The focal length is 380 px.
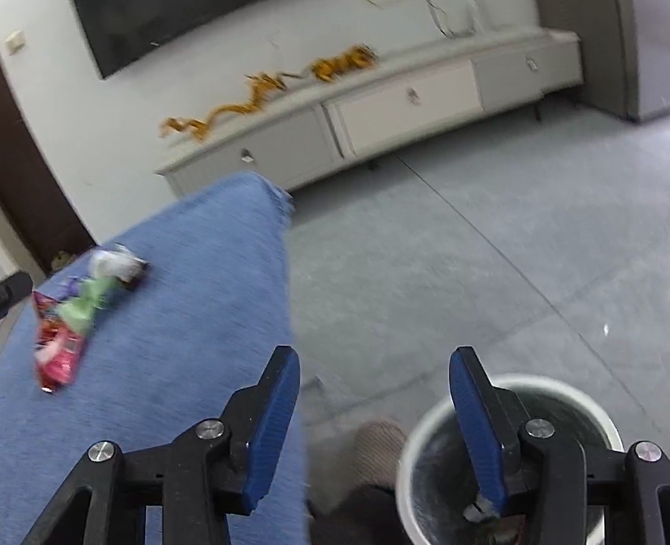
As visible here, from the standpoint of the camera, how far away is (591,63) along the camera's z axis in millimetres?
1218

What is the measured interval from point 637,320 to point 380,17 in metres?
1.44

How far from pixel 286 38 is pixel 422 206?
864 millimetres

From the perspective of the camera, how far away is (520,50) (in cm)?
121.3

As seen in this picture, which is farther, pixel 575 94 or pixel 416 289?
pixel 575 94

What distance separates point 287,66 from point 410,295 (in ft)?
3.46

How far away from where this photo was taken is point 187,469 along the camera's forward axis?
0.07 meters

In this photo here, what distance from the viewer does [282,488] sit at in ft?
0.69

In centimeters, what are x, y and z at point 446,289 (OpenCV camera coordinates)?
(27.5, 4.3, 92.0)

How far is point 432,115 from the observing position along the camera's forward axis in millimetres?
1334

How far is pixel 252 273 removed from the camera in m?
0.38

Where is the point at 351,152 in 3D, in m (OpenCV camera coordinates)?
(0.055, -0.443, 1.366)

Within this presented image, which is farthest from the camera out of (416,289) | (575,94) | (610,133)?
(575,94)

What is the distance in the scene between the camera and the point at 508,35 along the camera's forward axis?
128.5cm

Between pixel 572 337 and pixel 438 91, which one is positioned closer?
pixel 572 337

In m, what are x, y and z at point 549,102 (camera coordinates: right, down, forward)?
(1.059, -0.854, 1.551)

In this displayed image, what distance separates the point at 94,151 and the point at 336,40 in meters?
1.14

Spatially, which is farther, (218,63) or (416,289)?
(218,63)

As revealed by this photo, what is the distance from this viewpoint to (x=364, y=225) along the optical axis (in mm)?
1246

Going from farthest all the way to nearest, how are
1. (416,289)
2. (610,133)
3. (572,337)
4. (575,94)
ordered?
1. (575,94)
2. (610,133)
3. (416,289)
4. (572,337)

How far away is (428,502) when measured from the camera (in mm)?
387

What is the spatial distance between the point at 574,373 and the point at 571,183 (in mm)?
719

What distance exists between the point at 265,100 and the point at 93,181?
0.87m
